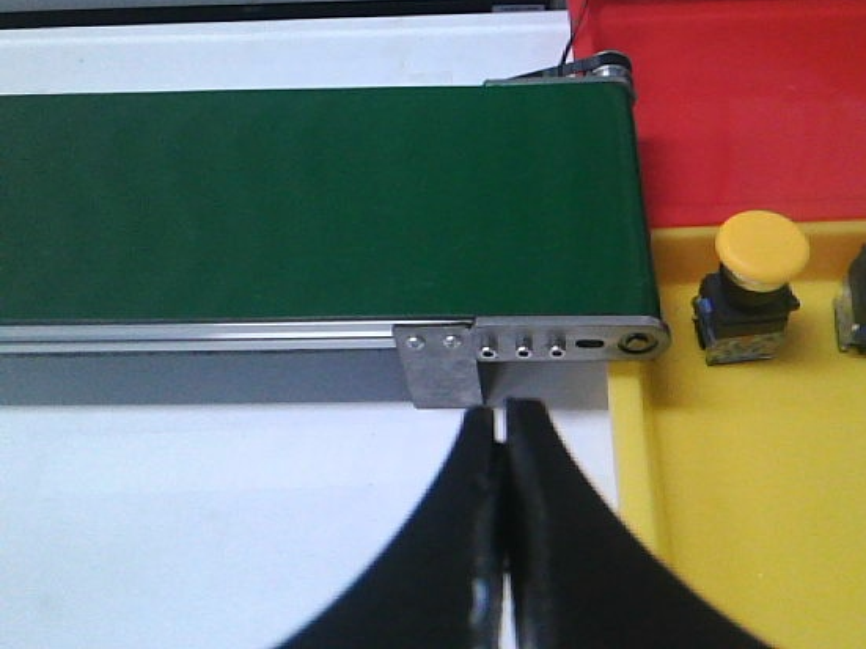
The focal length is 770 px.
Who's closer to the camera, the red tray at (x=822, y=82) or the yellow button at (x=759, y=244)?

The yellow button, I think.

What width must the gripper clear to close on the yellow button at (x=759, y=244)?

About 36 millimeters.

